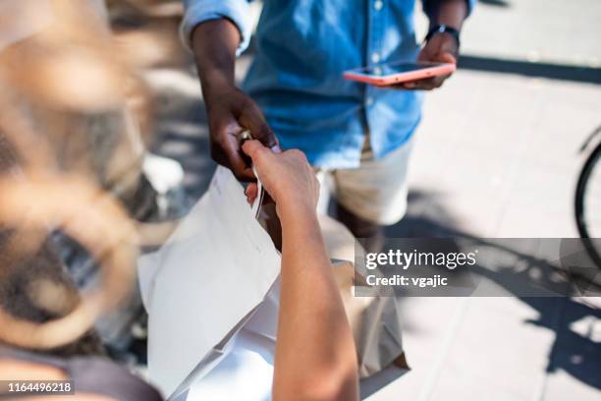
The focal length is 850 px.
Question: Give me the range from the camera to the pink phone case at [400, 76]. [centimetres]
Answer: Maybe 120.7 centimetres.

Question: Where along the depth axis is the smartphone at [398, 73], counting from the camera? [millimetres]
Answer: The smartphone at [398, 73] sits about 1218 millimetres away.

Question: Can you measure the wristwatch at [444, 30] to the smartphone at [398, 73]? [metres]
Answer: It comes to 0.175 metres.

